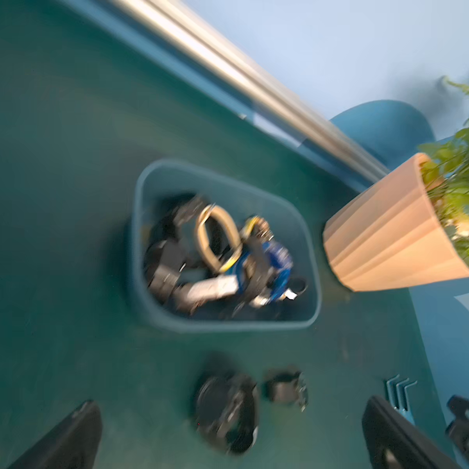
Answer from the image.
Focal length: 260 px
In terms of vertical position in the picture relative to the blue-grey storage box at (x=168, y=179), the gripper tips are further down.
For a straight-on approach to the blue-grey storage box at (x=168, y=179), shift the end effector 6.9 centimetres to the left and 2.1 centimetres up.
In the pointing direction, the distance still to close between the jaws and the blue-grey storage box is 21.3 centimetres.
